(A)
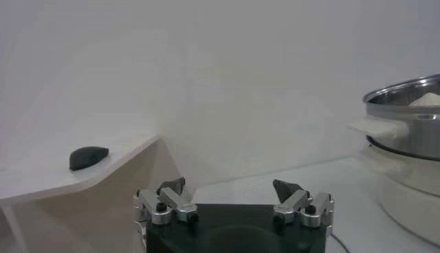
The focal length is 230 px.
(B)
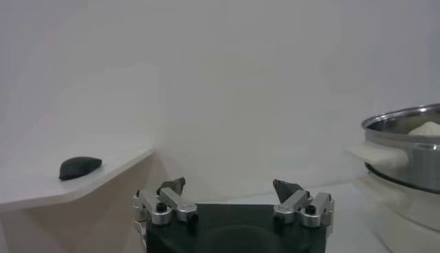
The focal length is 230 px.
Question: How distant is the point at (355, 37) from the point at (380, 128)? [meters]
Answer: Approx. 0.285 m

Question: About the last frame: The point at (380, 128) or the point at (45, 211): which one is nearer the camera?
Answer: The point at (380, 128)

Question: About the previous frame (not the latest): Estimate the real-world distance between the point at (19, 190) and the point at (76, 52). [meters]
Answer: Approx. 0.413 m

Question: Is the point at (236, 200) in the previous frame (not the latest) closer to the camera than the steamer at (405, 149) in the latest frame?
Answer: No

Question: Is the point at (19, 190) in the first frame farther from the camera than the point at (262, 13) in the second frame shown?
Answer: No

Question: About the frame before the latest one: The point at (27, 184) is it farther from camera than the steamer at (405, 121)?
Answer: Yes

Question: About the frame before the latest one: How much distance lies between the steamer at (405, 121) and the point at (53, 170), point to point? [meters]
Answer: Approx. 0.769 m

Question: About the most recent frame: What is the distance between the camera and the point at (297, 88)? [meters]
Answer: Approx. 0.634 m

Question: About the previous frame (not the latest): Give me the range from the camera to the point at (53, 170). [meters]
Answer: Approx. 0.595 m

